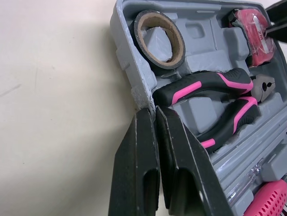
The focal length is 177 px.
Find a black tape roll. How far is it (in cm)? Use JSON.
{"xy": [178, 47], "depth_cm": 11.9}
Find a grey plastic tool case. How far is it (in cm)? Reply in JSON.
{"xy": [203, 36], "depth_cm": 15.8}
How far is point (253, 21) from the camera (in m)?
0.183
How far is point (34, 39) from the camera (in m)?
0.105
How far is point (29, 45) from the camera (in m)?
0.104
